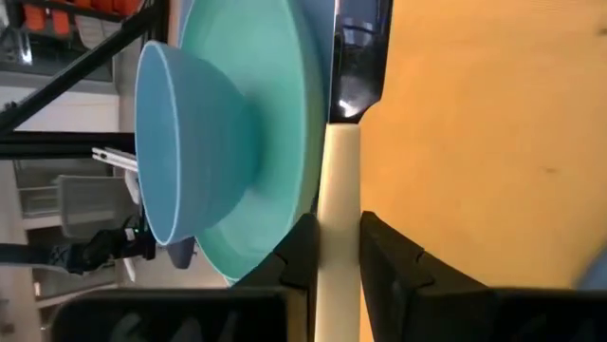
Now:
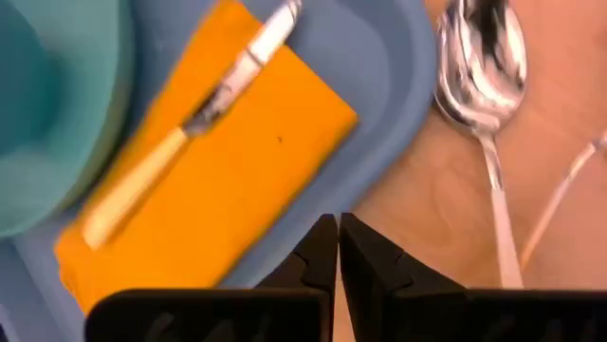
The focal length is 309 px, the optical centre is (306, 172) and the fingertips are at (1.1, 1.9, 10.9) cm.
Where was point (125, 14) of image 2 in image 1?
[298, 12]
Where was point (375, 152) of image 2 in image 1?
out of view
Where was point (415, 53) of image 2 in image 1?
out of view
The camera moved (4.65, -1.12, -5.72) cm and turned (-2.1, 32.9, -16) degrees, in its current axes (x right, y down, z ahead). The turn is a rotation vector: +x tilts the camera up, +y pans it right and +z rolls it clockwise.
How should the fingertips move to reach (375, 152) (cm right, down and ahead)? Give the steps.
In image 1: out of view, so can't triangulate
Depth by eye ≈ 15.6 cm
Right of the camera = (x - centre x) × depth / focal length = (375 - 306) × 15.6 / 309 = 3.5 cm
Down from the camera = (y - centre y) × depth / focal length = (152 - 172) × 15.6 / 309 = -1.0 cm
From the fingertips = (right, down, depth) - fingertips = (3.5, -1.0, 15.6) - (1.1, 1.9, 10.9) = (2.4, -2.9, 4.7) cm
Between the fingers? no
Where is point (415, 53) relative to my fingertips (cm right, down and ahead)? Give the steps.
In image 1: out of view, so can't triangulate
Depth by eye ≈ 15.5 cm
Right of the camera = (x - centre x) × depth / focal length = (415 - 306) × 15.5 / 309 = 5.5 cm
Down from the camera = (y - centre y) × depth / focal length = (53 - 172) × 15.5 / 309 = -6.0 cm
From the fingertips = (right, down, depth) - fingertips = (5.5, -6.0, 15.5) - (1.1, 1.9, 10.9) = (4.4, -7.9, 4.6) cm
Between the fingers? no
